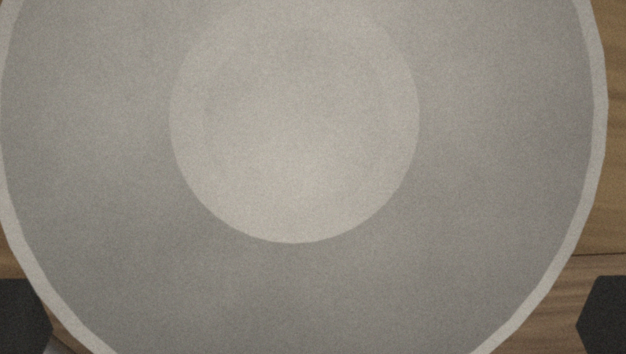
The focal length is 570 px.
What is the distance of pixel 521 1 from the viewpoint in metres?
0.117

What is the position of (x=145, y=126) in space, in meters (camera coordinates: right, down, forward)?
(-0.039, -0.012, 0.133)

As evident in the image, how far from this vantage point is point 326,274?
0.144 metres

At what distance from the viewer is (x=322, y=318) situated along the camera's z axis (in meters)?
0.138

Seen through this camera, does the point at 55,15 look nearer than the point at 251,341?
Yes

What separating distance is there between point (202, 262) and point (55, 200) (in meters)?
0.038

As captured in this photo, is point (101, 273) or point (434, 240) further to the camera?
point (434, 240)

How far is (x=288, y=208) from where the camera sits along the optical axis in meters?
0.145

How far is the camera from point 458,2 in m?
0.127

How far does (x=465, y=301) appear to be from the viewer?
5.09 inches

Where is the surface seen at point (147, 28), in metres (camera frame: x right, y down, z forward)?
(-0.036, -0.032, 0.125)

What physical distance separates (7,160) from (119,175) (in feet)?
0.094

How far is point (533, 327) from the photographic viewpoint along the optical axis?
0.166m

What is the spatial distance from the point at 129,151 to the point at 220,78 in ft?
0.089

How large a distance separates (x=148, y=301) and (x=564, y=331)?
0.119 meters

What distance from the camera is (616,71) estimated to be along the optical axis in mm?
154

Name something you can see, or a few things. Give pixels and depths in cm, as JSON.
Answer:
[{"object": "bowl", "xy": [293, 165], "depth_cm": 14.3}]
